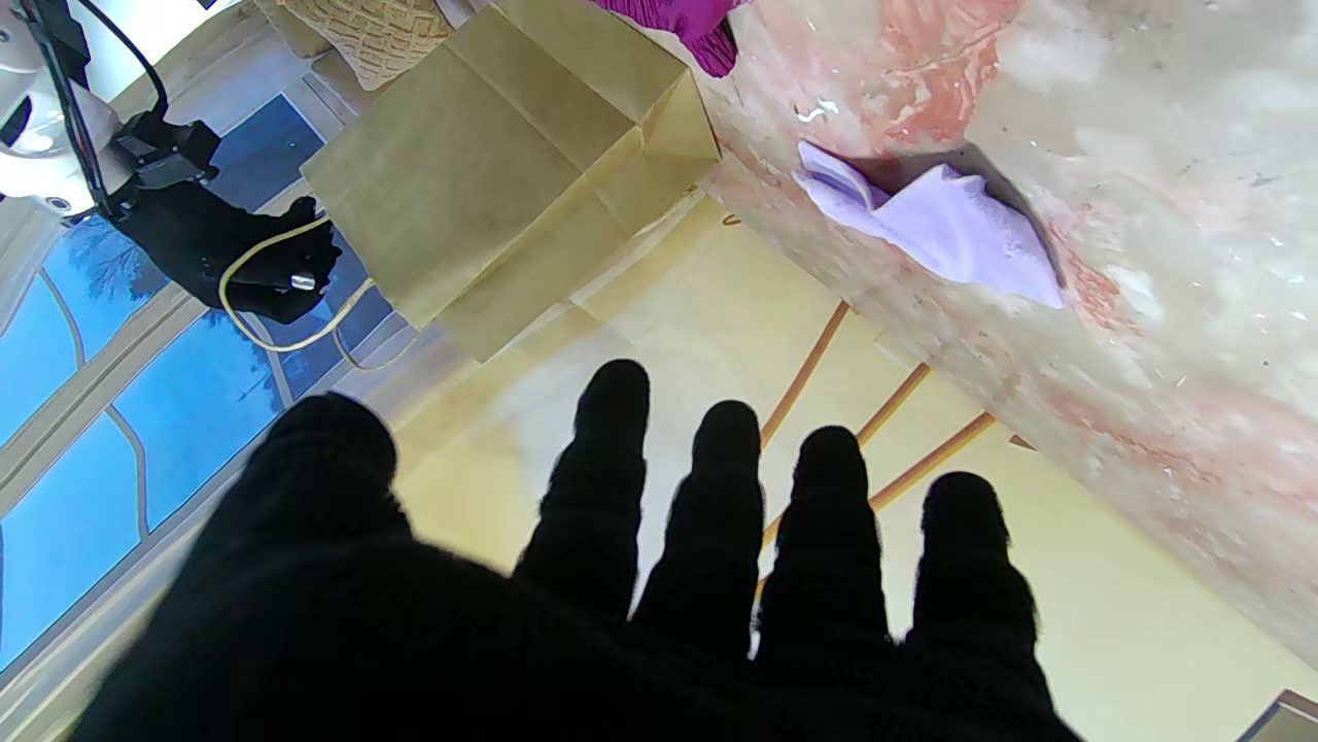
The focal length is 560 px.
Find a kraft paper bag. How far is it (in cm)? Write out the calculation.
Position in the image: (532, 145)
Edge pixels: (373, 278), (655, 45)
Span in pixels = √((655 - 373)² + (278 - 45)²) = 366 px
Physical span ≈ 26.7 cm
Distance from the camera = focal length · physical span / span in pixels = 560 · 26.7 / 366 = 40.9 cm
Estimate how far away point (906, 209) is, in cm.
26.6
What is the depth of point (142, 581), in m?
0.55
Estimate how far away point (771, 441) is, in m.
0.55
